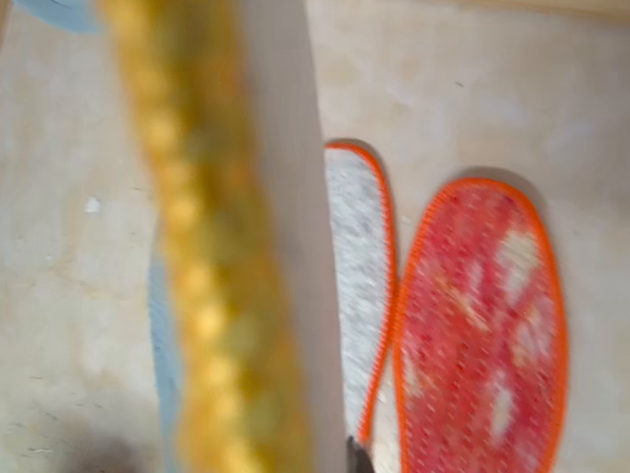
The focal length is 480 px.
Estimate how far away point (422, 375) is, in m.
0.23
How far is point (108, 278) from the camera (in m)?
0.32
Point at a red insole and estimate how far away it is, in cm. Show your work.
Location: (479, 341)
Edges: (399, 415), (562, 412)
Size in the image = √((562 - 399)² + (415 - 412)²) = 163 px
Physical size ≈ 7.2 cm
Distance = focal length · physical size / size in the image = 480 · 7.2 / 163 = 21.2 cm
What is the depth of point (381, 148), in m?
0.25
